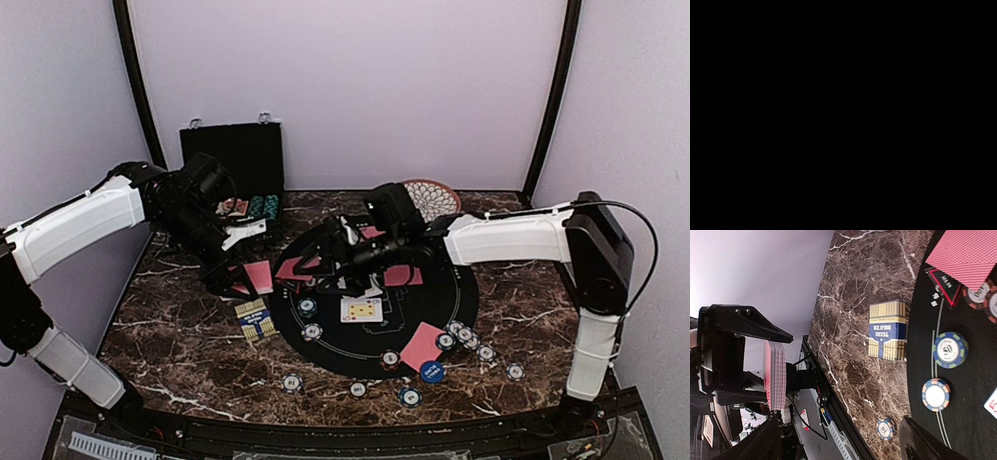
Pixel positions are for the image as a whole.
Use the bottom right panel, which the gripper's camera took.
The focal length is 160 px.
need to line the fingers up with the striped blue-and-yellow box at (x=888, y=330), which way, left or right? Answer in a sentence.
The striped blue-and-yellow box at (x=888, y=330) lies to the gripper's right.
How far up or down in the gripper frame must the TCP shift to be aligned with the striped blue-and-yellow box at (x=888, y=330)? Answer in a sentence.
In the end effector frame, the vertical misalignment between the approach axis and the striped blue-and-yellow box at (x=888, y=330) is 0.4 centimetres up.
